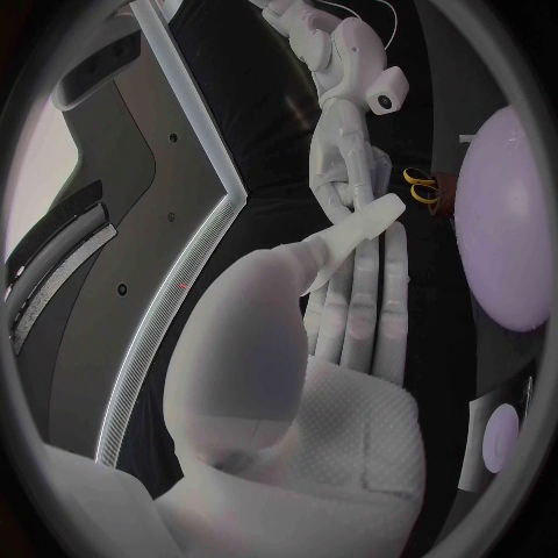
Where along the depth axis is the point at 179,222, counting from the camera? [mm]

approximately 1092 mm

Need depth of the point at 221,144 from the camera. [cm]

approximately 118.0 cm

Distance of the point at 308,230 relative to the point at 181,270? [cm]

approximately 102.8 cm

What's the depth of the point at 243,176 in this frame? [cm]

approximately 140.5 cm

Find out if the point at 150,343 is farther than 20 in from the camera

yep

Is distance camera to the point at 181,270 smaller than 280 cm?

yep

